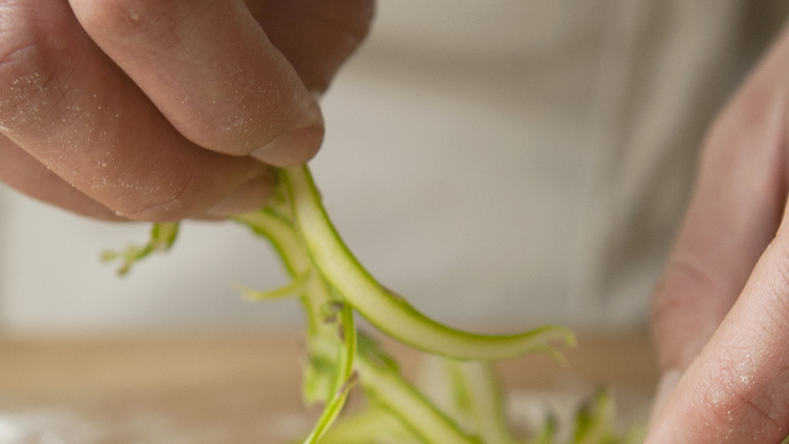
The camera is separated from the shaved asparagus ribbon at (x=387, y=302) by 256 millimeters.
